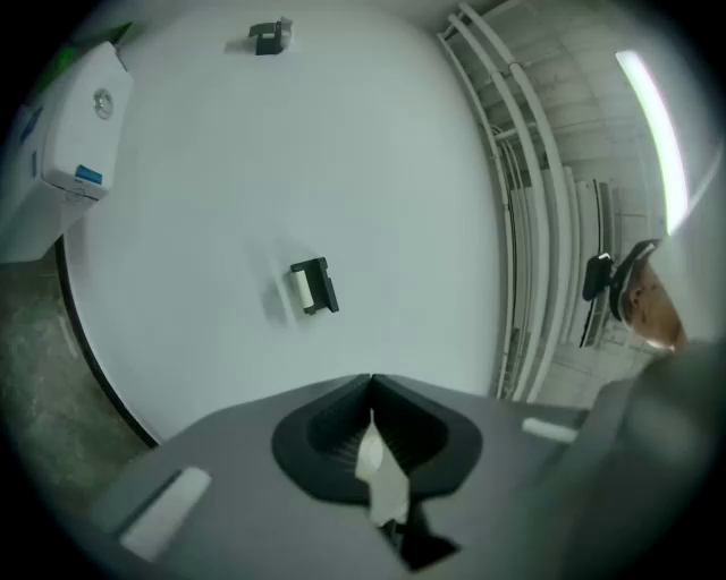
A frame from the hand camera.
> what is distance of the point at (389, 213) to the camera
Report lengths in mm.
Its depth is about 243 millimetres.
> quick q: the point at (326, 354) farther from cam than the point at (457, 315)? Answer yes or no.
no
> Depth estimate for the point at (500, 222), please. Report lengths in mm.
Approximately 395 millimetres.
> depth of the point at (469, 338)
Report lengths in mm.
That's 367 millimetres.
> Give me the range from the camera to the point at (275, 151). Report lengths in mm.
Maybe 167 millimetres.
> Is the point at (486, 269) more distant from the camera than 200 millimetres? Answer yes or no.
yes
